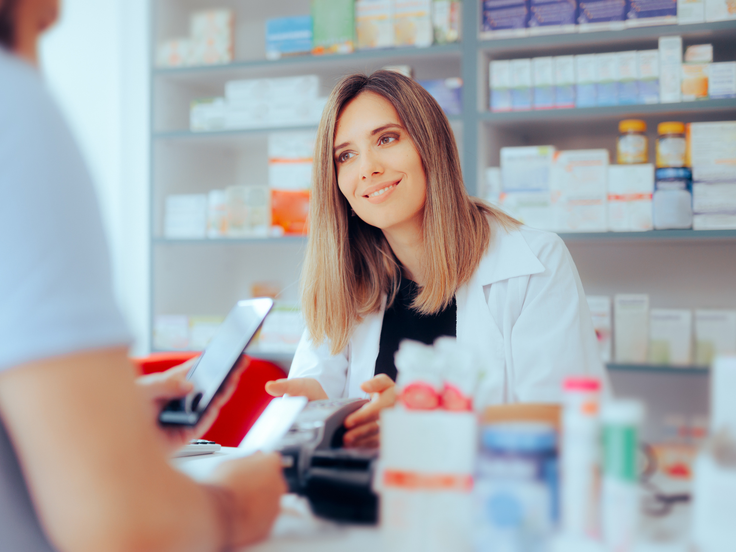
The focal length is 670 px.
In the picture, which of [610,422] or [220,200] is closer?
[610,422]

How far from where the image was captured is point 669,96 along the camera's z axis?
7.23 ft

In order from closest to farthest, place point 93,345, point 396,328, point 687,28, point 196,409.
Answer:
1. point 93,345
2. point 196,409
3. point 396,328
4. point 687,28

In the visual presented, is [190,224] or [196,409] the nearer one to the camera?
[196,409]

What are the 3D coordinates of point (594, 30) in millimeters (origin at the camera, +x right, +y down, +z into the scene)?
(764, -827, 2264)

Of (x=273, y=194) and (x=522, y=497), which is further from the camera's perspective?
(x=273, y=194)

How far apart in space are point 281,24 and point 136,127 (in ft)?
3.34

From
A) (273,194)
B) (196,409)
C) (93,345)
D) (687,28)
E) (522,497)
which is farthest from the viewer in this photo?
(273,194)

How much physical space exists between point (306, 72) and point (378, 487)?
2.40 meters

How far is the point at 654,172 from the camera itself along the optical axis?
222 cm

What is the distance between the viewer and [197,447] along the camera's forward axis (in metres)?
1.15

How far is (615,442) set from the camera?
550 mm

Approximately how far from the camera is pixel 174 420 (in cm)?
85

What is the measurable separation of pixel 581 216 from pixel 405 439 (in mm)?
1830

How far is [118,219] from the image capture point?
128 inches

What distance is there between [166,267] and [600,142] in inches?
73.6

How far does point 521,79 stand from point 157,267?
1.67 m

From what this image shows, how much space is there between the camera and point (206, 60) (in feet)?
9.13

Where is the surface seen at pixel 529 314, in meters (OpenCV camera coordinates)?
(0.34, 0.08, 1.43)

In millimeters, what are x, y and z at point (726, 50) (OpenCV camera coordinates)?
(1252, -788, 2351)

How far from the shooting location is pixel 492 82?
2387 millimetres

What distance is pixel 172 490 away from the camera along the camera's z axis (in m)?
0.53

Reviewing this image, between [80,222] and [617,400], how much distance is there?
0.45 meters
